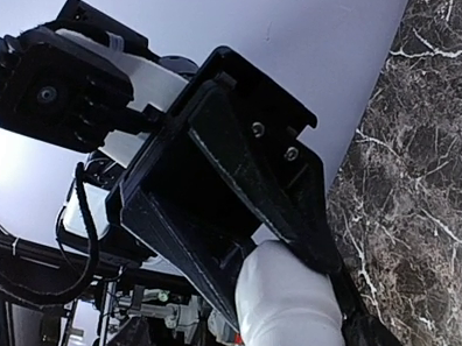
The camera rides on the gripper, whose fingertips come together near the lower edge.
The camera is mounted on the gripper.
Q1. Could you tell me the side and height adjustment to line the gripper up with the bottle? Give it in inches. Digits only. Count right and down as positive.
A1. (0.4, -0.1)

